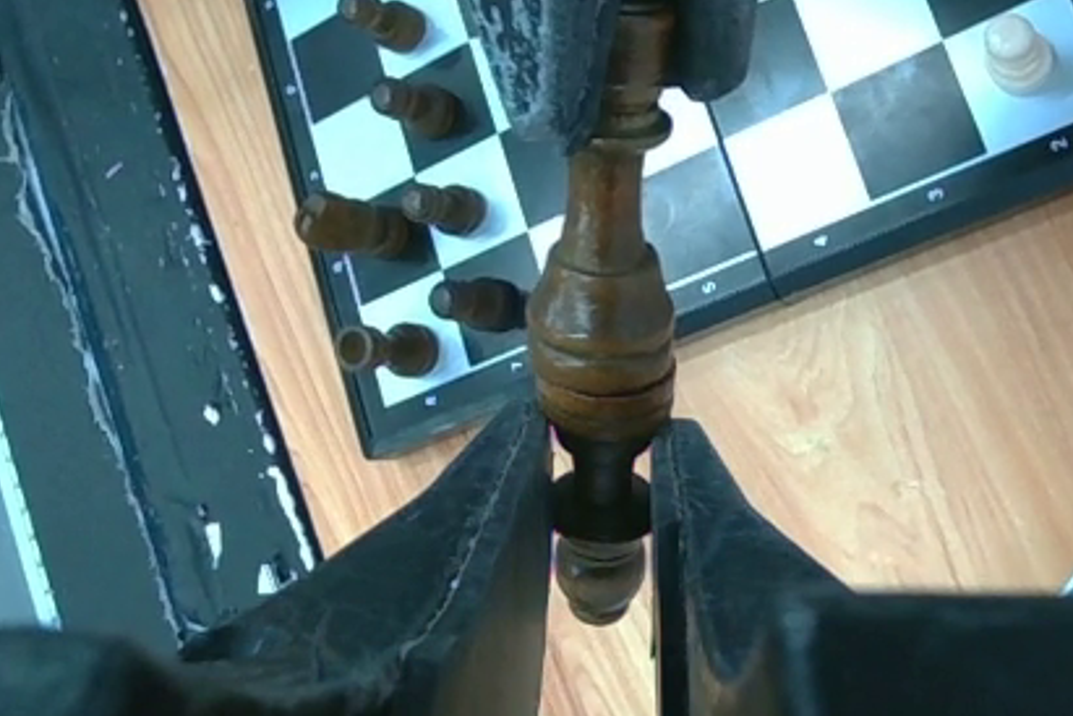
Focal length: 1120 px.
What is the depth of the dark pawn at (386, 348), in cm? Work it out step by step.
Real span ≈ 3.1 cm
Edges: (335, 348), (437, 348)
Apparent span = 437 - 335 = 102 px
Depth = focal length * real span / apparent span = 1120 * 3.1 / 102 = 34.0 cm
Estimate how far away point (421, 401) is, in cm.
34.2
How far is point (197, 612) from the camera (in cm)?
39.4
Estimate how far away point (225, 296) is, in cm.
40.0
